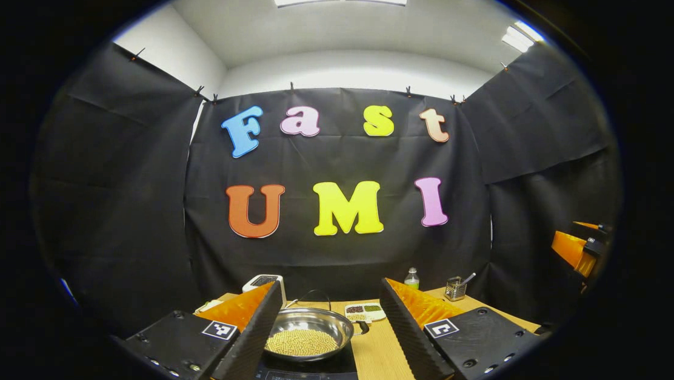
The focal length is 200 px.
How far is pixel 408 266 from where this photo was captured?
33.84 inches

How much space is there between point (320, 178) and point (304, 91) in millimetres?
670

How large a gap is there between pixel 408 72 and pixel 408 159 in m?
1.397

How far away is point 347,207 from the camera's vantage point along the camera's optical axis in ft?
3.108

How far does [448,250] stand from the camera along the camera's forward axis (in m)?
0.849

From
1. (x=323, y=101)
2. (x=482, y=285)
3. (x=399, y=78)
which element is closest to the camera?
(x=482, y=285)

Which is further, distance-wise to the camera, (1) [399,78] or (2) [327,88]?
(1) [399,78]

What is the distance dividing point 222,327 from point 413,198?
1004 mm

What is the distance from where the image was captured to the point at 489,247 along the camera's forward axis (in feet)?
2.567

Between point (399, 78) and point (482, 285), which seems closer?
point (482, 285)

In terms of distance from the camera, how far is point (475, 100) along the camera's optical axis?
101.3cm

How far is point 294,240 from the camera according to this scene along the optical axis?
0.884 meters

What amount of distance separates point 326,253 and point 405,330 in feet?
2.779

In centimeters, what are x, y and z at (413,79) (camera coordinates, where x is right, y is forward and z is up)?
(76.6, 154.3, 127.3)

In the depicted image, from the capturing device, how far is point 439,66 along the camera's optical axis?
1560mm

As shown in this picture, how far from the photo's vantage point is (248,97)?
1035mm

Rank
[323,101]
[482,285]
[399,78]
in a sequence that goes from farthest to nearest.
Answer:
[399,78], [323,101], [482,285]

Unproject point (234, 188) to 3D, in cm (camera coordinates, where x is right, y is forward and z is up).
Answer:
(-52.5, 90.0, 1.4)

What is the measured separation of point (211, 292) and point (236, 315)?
1.043 meters

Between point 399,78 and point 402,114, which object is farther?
point 399,78

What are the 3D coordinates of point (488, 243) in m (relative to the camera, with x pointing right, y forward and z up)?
(0.844, 0.794, -0.319)

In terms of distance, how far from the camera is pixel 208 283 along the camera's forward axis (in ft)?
2.448

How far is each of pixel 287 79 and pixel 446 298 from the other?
227.1 cm
